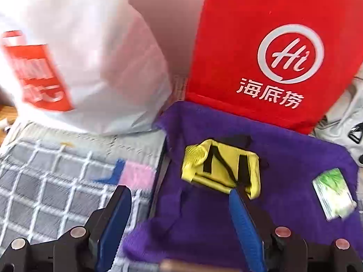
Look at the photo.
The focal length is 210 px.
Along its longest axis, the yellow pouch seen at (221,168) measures 10.1 centimeters.
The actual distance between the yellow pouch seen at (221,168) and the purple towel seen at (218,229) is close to 7.5 centimeters.
